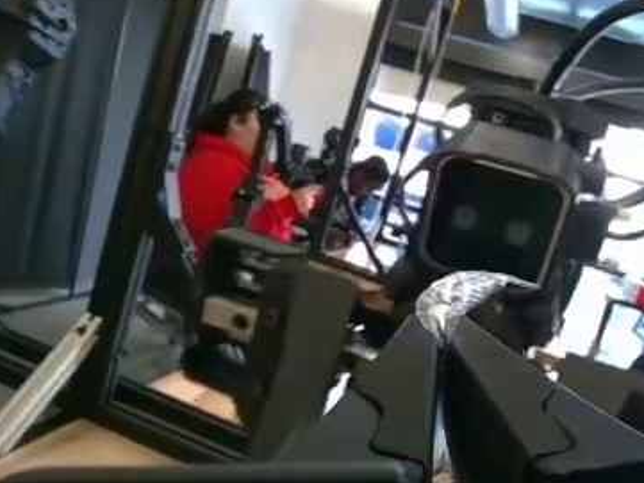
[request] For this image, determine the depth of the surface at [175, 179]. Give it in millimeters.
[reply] Around 578 mm
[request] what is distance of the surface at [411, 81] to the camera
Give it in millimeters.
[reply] Around 3553 mm
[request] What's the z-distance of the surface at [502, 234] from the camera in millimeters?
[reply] Around 193 mm
